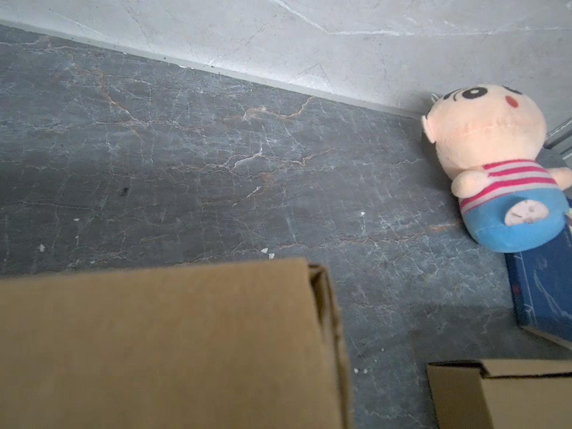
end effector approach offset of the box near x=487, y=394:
25 millimeters
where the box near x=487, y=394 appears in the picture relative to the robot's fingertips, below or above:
below
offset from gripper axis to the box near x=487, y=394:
right 128 millimeters, down 77 millimeters
